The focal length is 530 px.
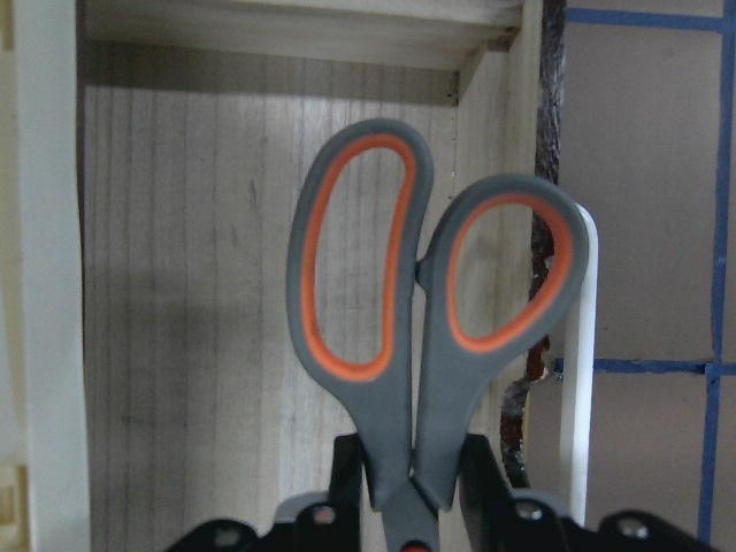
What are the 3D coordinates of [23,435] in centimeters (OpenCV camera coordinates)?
(-8.8, 4.0, 13.5)

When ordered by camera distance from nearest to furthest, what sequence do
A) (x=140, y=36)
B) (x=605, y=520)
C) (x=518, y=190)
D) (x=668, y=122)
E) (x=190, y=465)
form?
(x=605, y=520)
(x=518, y=190)
(x=140, y=36)
(x=190, y=465)
(x=668, y=122)

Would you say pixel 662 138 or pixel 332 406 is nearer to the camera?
pixel 332 406

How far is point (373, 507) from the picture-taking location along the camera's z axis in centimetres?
14.7

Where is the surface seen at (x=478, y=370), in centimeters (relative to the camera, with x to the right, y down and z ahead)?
(2.8, 2.5, 14.0)

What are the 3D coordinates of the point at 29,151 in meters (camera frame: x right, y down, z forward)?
(-0.086, -0.032, 0.134)

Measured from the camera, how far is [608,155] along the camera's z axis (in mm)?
374

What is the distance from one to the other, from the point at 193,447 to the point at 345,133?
16.8 centimetres

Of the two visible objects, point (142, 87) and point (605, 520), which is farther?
point (142, 87)

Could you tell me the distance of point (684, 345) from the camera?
384mm

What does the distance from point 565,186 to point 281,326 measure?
23.4 centimetres

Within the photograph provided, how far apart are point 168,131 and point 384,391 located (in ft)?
0.532

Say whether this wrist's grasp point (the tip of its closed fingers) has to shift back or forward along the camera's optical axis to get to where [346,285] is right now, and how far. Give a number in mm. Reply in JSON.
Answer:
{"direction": "forward", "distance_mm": 88}

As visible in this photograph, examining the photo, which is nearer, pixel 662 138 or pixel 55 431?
pixel 55 431

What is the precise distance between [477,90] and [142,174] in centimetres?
15.0

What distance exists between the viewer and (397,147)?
146mm

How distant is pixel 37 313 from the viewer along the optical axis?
0.138 metres

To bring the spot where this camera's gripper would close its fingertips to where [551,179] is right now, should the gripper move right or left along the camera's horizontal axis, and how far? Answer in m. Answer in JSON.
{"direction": "right", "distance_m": 0.051}

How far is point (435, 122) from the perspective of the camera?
248 mm

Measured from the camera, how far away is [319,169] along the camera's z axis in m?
0.151

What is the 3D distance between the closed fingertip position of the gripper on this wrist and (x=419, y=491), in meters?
0.014

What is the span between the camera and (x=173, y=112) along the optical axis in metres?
0.235

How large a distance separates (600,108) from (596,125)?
0.012 metres

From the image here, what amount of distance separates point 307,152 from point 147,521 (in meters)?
0.183

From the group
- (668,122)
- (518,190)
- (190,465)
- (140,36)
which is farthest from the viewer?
(668,122)

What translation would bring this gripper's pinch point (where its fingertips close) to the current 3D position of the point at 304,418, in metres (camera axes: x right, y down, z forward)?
(-0.043, 0.008, 0.089)

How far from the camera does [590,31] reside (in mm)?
369
